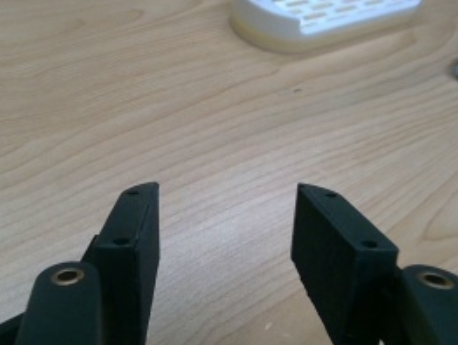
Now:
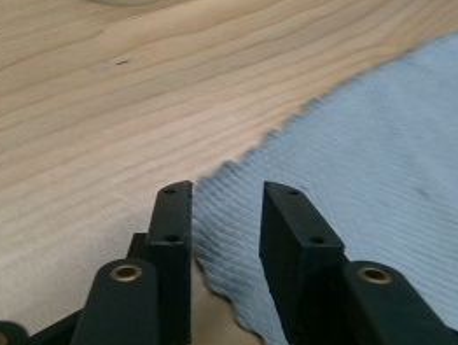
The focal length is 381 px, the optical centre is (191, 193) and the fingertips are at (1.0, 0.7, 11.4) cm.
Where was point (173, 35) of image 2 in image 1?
[326, 74]
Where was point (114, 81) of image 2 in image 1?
[294, 101]
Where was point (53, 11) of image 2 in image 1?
[243, 56]
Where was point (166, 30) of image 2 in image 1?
[321, 70]
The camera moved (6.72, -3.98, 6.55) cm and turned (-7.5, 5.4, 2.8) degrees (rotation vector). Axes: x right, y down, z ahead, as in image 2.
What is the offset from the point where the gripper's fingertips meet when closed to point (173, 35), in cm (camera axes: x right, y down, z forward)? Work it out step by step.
Match in image 1: (326, 74)
Lens distortion: small
With the camera's turn undone = (326, 74) rotated by (7.5, -5.4, -2.8) degrees = (285, 15)
Disparity in x = 285 - 173 = 112 px
Pixels from centre = 285 - 191 = 94 px
Depth = (focal length · move right - pixels from centre · move ahead) / disparity = (381 · 6.72 - 94 · 6.55) / 112 = (2560.32 - 615.7) / 112 = 1944.62 / 112 = 17.4 cm
Right of the camera = (x - centre x) · depth / focal length = (173 - 191) · 17.4 / 381 = -0.8 cm
Down from the camera = (y - centre y) · depth / focal length = (35 - 193) · 17.4 / 381 = -7.2 cm
From the fingertips = (right, down, depth) - fingertips = (-0.8, -7.2, 17.4) - (1.0, 0.7, 11.4) = (-1.8, -7.9, 6.0) cm
Is that point where the fingertips would close? no
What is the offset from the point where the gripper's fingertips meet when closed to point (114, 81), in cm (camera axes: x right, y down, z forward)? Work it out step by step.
Match in image 1: (294, 101)
Lens distortion: small
With the camera's turn undone = (294, 101) rotated by (7.5, -5.4, -2.8) degrees = (254, 44)
Disparity in x = 254 - 114 = 140 px
Pixels from centre = 254 - 191 = 63 px
Depth = (focal length · move right - pixels from centre · move ahead) / disparity = (381 · 6.72 - 63 · 6.55) / 140 = (2560.32 - 412.65) / 140 = 2147.67 / 140 = 15.3 cm
Right of the camera = (x - centre x) · depth / focal length = (114 - 191) · 15.3 / 381 = -3.1 cm
Down from the camera = (y - centre y) · depth / focal length = (81 - 193) · 15.3 / 381 = -4.5 cm
From the fingertips = (right, down, depth) - fingertips = (-3.1, -4.5, 15.3) - (1.0, 0.7, 11.4) = (-4.1, -5.2, 3.9) cm
Is that point where the fingertips would close? no
